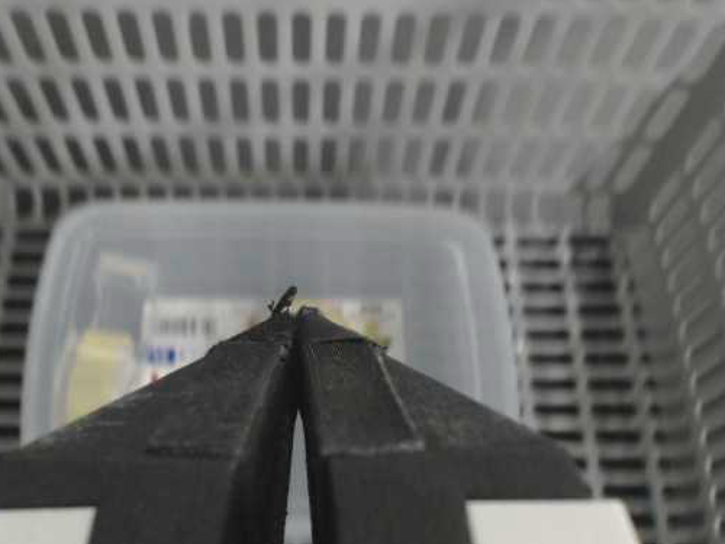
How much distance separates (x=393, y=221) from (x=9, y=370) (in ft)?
0.685

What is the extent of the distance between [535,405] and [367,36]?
0.668 feet

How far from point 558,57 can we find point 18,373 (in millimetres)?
312

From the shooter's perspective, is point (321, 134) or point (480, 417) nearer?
point (480, 417)

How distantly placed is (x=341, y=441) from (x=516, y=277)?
0.439 m

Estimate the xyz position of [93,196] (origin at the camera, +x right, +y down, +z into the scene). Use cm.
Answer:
(-15.2, -4.3, 51.8)

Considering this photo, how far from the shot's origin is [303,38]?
43.3 centimetres

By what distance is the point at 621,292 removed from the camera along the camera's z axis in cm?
51.1

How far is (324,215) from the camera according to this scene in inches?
17.09

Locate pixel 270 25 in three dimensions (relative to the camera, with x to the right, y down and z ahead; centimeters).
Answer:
(-4.2, -11.3, 42.5)

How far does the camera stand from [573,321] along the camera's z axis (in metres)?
0.502

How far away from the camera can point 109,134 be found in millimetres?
480

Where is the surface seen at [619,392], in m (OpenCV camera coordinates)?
(0.133, 0.063, 0.485)

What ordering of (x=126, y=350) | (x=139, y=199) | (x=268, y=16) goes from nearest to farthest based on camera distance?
1. (x=126, y=350)
2. (x=268, y=16)
3. (x=139, y=199)

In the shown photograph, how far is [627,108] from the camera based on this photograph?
0.485m

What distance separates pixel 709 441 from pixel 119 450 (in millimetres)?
408

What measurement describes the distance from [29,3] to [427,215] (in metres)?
0.203

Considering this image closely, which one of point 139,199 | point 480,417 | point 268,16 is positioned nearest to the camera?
point 480,417

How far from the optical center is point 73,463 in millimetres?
80

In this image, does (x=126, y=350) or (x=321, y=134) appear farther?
(x=321, y=134)

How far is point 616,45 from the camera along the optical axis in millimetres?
449

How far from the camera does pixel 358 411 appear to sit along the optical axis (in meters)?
0.098

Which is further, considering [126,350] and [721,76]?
[721,76]
